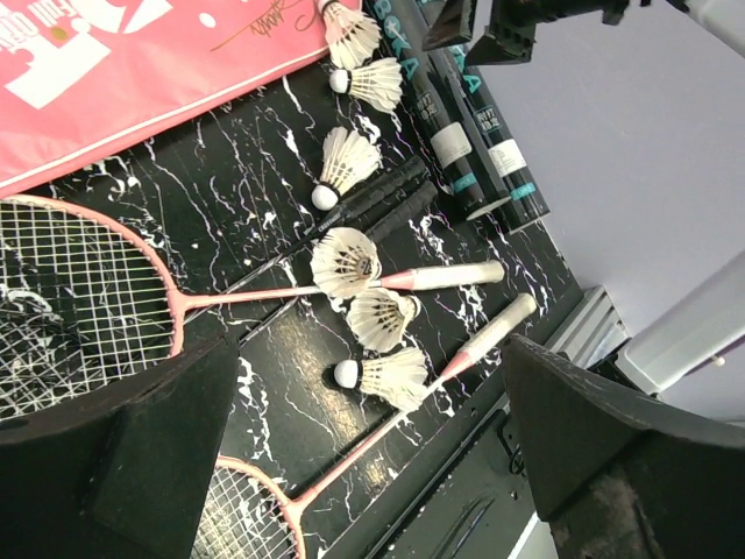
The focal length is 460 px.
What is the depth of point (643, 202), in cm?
71.5
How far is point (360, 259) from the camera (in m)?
0.433
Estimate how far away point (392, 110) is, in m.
0.613
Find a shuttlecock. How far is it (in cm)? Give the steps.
Pixel: (394, 377)
Edge pixels: (335, 380), (425, 380)
Apparent size = 425 − 335 = 90 px
True size ≈ 8.5 cm
Distance from the camera = focal length × true size ÷ apparent size = 460 × 8.5 ÷ 90 = 43.4 cm
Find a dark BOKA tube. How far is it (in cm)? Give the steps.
Pixel: (480, 192)
Edge pixels: (417, 111), (456, 92)
Apparent size = √((456 − 417)² + (111 − 92)²) = 43 px
True size ≈ 5.6 cm
Distance from the camera = focal length × true size ÷ apparent size = 460 × 5.6 ÷ 43 = 59.9 cm
